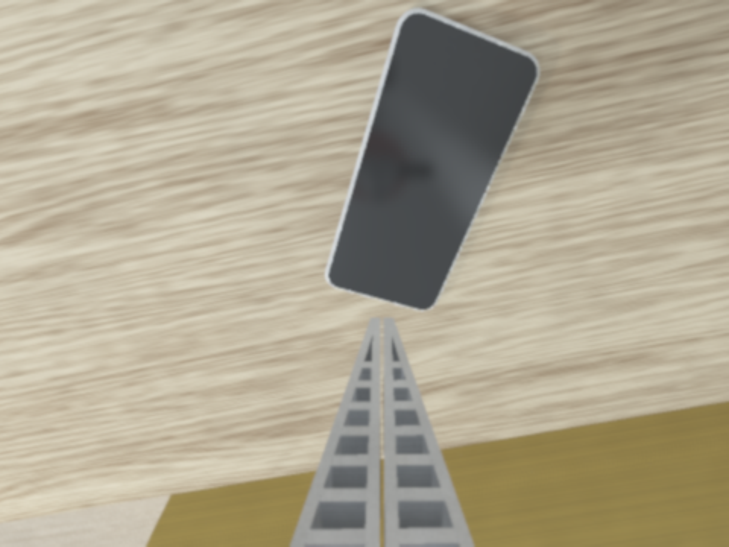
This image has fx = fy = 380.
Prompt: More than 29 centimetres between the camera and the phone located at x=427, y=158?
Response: No

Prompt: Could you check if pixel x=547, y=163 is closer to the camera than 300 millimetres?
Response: Yes

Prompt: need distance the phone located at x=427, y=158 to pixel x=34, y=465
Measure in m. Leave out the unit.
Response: 0.414

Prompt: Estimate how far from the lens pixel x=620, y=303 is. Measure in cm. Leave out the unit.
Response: 25.9

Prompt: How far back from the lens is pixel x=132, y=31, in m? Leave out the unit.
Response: 0.197

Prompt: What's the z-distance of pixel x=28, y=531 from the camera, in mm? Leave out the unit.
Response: 1909

